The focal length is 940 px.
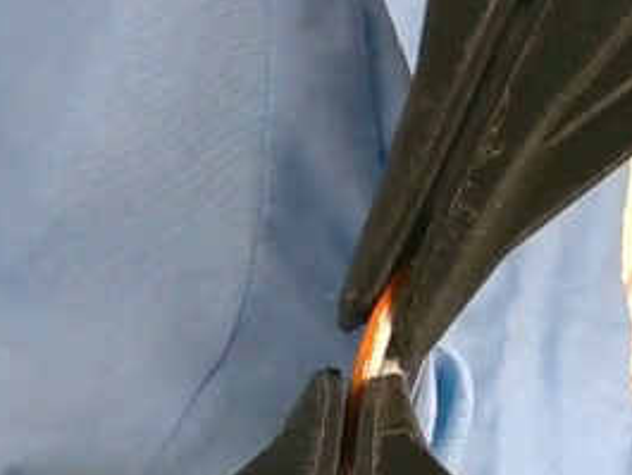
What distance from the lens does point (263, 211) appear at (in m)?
0.25

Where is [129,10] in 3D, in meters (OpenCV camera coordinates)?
(-0.047, -0.058, 0.248)

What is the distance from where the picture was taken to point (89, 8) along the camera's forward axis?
24.8 cm

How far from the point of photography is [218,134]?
0.25 m

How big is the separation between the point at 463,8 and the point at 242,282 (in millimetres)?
128

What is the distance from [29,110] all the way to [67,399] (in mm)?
73

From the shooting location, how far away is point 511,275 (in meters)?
0.39

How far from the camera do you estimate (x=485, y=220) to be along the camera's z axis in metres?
0.14

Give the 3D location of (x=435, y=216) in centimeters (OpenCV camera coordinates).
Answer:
(1.8, -0.3, 13.8)

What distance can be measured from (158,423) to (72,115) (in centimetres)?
8.0

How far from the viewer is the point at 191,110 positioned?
24.7cm

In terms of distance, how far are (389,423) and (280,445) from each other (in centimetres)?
1.5

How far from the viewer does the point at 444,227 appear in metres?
0.14

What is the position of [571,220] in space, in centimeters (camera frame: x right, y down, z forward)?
(11.5, -0.8, 41.3)

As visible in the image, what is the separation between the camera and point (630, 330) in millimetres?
450

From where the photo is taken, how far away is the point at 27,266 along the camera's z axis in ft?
0.78

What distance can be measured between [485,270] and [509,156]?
27 mm
